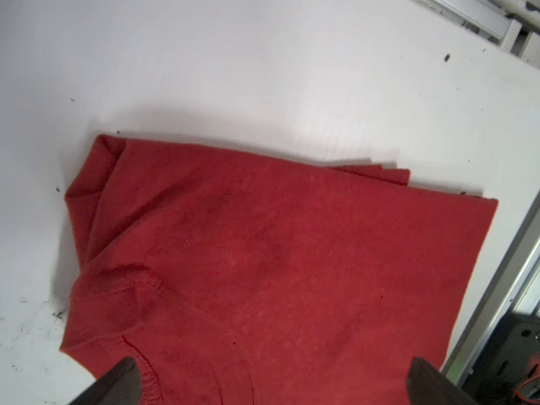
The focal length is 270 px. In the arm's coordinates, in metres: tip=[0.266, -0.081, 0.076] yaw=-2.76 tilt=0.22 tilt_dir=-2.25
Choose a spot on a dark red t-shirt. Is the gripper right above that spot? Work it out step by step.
Dark red t-shirt: pixel (273, 279)
Spot straight below the gripper: (252, 278)
Gap right in the picture ~ 0.012 m
Gap up in the picture ~ -0.003 m
Picture right, in the arm's axes = (cos(yaw), sin(yaw)) = (cos(-2.76), sin(-2.76)) = (-0.928, -0.372)
Picture up, in the arm's axes = (-sin(yaw), cos(yaw)) = (0.372, -0.928)
Move = gap right * picture right + gap up * picture up = 0.012 * (-0.928, -0.372) + (-0.003) * (0.372, -0.928) = (-0.012, -0.002) m
New position = tip + move = (0.266, -0.081) + (-0.012, -0.002) = (0.254, -0.083) m
Length of the move = sqrt((-0.012)**2 + (-0.002)**2) = 0.012 m
Lined up (within 0.02 m)? 0.012 < 0.02, so yes
